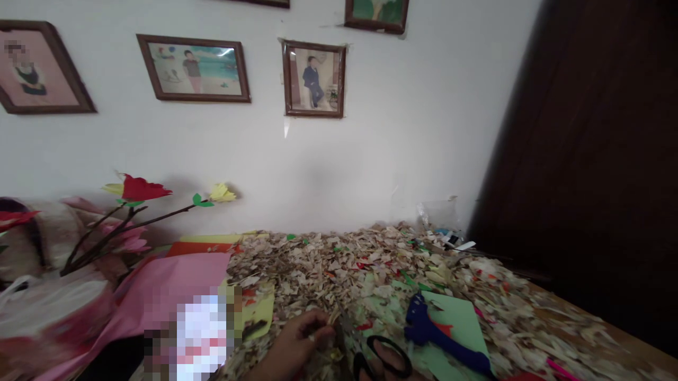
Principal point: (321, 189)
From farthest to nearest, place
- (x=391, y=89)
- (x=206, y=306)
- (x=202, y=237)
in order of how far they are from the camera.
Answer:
(x=202, y=237) > (x=391, y=89) > (x=206, y=306)

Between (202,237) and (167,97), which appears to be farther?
(202,237)

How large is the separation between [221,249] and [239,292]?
228mm

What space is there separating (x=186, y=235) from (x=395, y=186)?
0.697 m

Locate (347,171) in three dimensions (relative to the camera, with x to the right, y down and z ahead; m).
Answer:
(0.081, -0.075, 0.525)

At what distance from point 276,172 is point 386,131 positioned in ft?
1.192

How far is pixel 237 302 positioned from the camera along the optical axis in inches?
12.32

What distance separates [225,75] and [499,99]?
0.780m

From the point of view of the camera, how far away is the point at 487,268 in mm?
440

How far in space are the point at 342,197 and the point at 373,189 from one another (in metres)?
0.109

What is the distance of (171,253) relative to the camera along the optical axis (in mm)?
485

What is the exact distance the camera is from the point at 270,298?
1.188 ft

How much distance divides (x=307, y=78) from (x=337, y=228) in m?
0.576

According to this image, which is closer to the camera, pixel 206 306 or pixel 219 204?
pixel 206 306

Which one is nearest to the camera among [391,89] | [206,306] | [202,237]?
[206,306]

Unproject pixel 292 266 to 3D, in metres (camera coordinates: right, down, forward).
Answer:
(-0.083, 0.285, 0.472)

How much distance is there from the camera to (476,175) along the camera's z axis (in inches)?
23.98

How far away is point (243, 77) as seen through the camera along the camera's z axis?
390 mm

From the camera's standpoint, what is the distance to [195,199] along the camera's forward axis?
0.431 meters

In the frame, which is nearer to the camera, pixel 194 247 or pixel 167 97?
pixel 167 97

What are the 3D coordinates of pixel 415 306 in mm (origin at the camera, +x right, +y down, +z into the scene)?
(182, 297, 324)

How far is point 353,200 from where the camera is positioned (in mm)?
563

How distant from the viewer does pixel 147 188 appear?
1.090 ft
